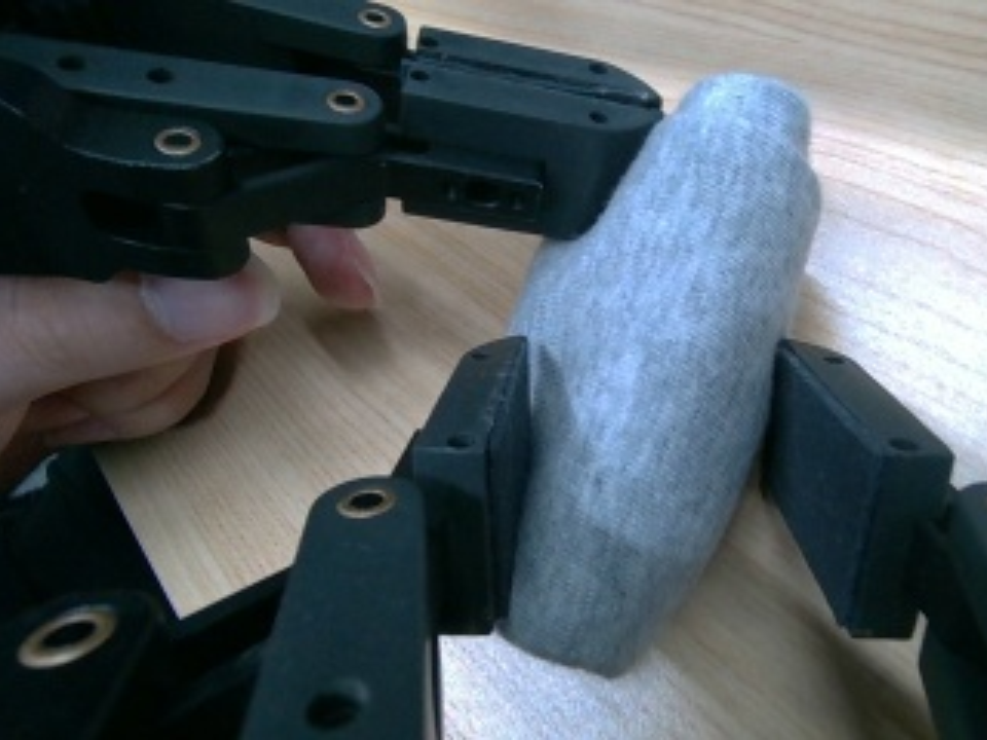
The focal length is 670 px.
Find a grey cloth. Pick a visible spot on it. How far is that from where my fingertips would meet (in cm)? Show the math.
Where the fingertips would meet: at (647, 408), depth ~ 11.2 cm
Grey cloth: at (655, 303), depth ~ 8.2 cm
Forward = object depth - fingertip depth = 8.2 - 11.2 = -3.0 cm
Right of the fingertips ~ -0.1 cm
Down from the fingertips ~ -1.5 cm
Distance = sqrt(forward**2 + right**2 + down**2) = sqrt((-3.0)**2 + (-0.1)**2 + (-1.5)**2) = 3.4 cm
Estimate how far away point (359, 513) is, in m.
0.063
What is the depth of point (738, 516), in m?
0.108
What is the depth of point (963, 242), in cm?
11.4
